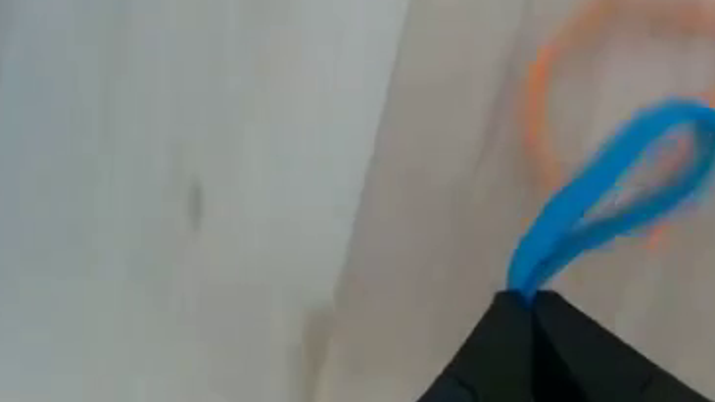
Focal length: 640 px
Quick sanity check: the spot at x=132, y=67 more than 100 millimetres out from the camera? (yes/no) Yes.
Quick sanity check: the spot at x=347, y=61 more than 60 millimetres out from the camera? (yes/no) Yes.
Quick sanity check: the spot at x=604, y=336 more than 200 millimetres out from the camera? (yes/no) No.
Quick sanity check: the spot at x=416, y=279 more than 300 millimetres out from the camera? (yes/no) No.
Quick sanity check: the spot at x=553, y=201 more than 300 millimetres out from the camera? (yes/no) No.
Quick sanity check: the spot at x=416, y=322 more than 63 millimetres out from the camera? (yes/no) Yes.
